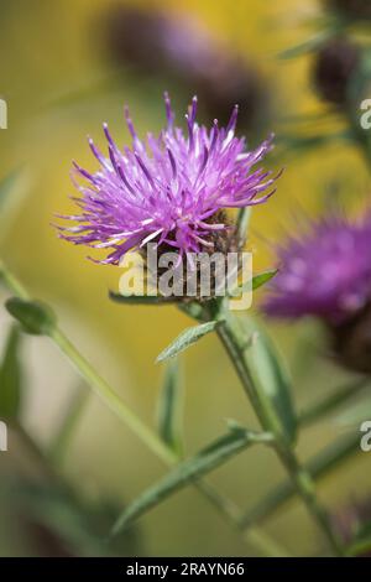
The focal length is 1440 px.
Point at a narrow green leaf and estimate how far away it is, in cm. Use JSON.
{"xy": [191, 472], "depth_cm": 21.3}
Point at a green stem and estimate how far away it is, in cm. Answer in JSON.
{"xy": [272, 426], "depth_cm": 22.0}
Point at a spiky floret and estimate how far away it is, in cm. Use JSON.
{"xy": [167, 186], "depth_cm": 20.2}
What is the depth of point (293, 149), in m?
0.274
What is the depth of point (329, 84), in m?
0.286
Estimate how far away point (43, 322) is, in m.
0.223
